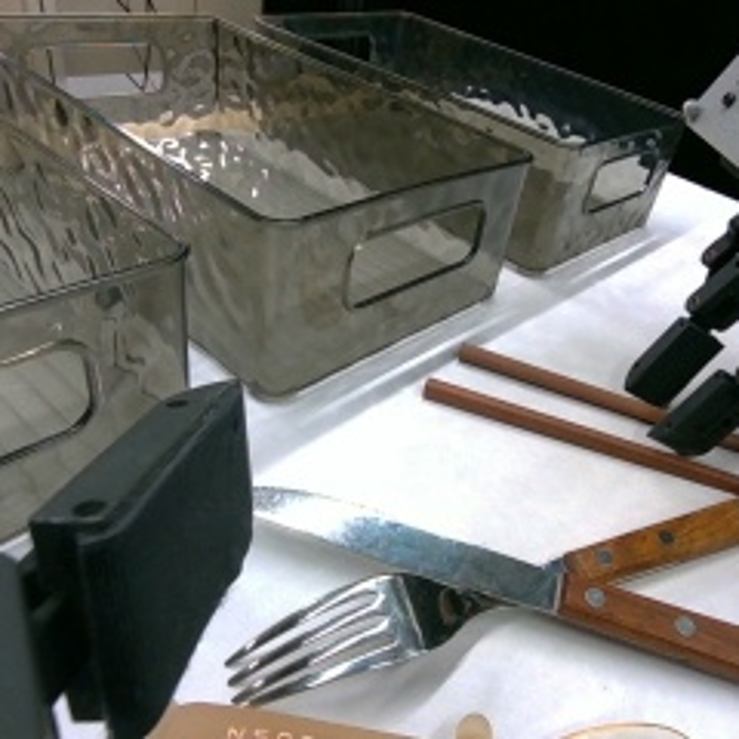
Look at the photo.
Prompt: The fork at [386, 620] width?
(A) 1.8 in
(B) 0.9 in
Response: (B)

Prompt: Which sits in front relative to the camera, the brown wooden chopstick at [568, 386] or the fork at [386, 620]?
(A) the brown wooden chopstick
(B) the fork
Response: (B)

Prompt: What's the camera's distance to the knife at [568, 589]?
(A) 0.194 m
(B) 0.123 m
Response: (A)

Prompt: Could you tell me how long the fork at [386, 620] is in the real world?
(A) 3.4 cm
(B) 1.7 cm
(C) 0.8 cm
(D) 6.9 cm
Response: (D)

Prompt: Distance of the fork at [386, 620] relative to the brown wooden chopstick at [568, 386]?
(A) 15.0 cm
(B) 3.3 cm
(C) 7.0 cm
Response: (A)

